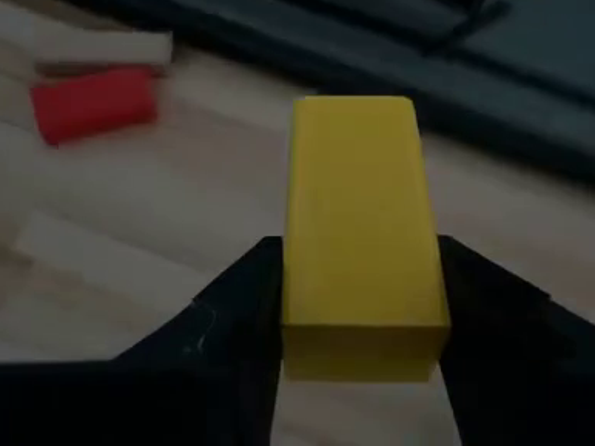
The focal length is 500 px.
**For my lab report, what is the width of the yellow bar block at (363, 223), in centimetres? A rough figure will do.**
It's about 3 centimetres across.

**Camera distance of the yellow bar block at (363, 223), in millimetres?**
About 98 millimetres.

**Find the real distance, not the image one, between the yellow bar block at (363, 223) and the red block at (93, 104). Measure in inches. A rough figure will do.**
Approximately 9 inches.

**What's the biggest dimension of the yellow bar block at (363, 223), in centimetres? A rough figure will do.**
Best guess, 6 centimetres.

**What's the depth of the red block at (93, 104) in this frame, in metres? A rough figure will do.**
It's roughly 0.28 metres from the lens.

